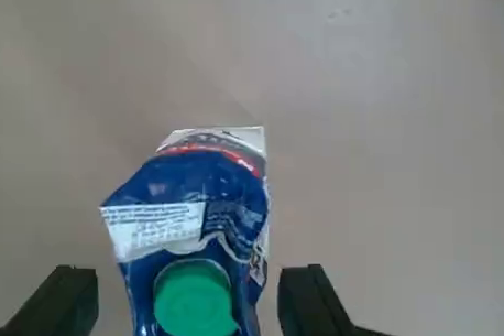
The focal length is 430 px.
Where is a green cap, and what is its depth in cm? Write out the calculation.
Pixel: (194, 296)
Edge pixels: (154, 312), (230, 297)
Apparent size = sqrt((230 - 154)^2 + (312 - 297)^2) = 77 px
Real size: about 3.0 cm
Depth = focal length * real size / apparent size = 430 * 3.0 / 77 = 16.8 cm
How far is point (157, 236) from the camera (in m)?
0.157
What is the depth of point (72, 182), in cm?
35.7
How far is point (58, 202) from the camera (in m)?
0.360
